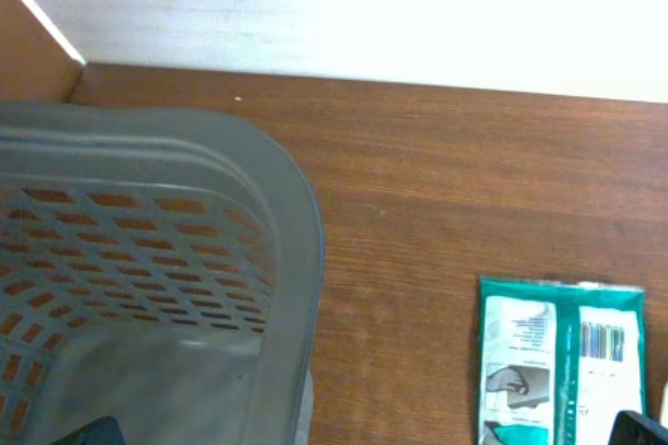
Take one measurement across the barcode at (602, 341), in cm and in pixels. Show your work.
Actual span ≈ 3.6 cm
Edges: (580, 338), (624, 344)
Span in pixels = sqrt((624 - 580)^2 + (344 - 338)^2) = 44 px
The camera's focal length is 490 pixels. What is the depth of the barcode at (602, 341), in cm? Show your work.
Depth = focal length * actual span / span in pixels = 490 * 3.6 / 44 = 40.1 cm
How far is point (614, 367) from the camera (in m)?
0.41
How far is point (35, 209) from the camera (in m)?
0.26
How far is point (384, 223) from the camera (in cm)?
49.6
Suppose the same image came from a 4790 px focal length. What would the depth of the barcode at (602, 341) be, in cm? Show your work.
Depth = focal length * actual span / span in pixels = 4790 * 3.6 / 44 = 391.9 cm
